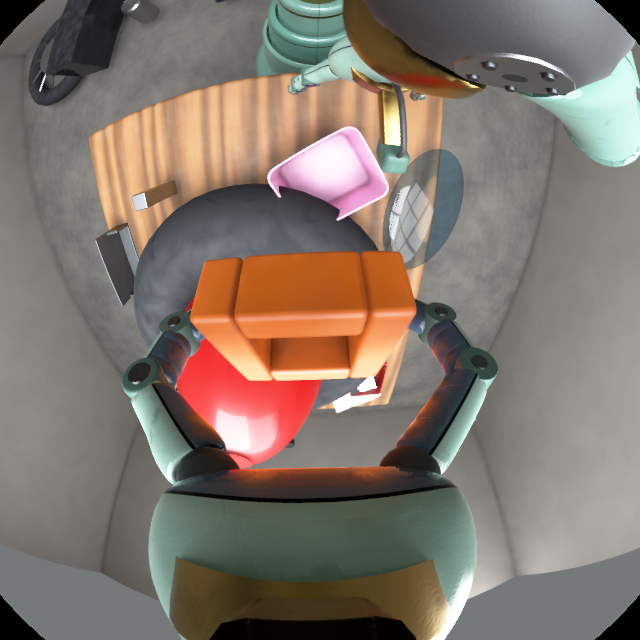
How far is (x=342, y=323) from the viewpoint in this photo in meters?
0.06

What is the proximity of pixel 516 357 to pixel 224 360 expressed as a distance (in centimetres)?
207.1

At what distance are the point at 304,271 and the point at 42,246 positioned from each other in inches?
91.58

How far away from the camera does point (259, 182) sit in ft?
1.42

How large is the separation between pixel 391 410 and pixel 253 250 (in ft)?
7.84

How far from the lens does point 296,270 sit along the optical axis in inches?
2.63

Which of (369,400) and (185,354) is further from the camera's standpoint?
(369,400)

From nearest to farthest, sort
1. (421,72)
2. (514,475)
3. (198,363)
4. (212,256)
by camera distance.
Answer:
(421,72) → (198,363) → (212,256) → (514,475)

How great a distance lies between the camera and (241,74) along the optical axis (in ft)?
2.42

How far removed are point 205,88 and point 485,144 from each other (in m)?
1.38

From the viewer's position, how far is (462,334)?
0.211ft

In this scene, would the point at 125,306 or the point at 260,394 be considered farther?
the point at 125,306

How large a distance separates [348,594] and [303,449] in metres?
2.35

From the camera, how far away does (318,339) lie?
109mm

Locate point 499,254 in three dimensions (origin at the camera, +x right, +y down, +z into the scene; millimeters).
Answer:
(1190, -434, 1357)

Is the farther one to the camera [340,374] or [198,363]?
[198,363]

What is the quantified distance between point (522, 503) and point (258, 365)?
93.47 inches

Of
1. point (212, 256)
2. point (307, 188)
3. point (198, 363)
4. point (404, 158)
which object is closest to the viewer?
point (404, 158)

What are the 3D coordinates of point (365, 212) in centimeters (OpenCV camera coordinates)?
(9.3, -21.9, 48.0)

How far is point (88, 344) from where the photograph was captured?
5.170 feet

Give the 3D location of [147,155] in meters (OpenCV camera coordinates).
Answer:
(-0.357, -0.341, 0.362)

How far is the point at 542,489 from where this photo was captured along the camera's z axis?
1001 mm

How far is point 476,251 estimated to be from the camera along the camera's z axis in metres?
1.35
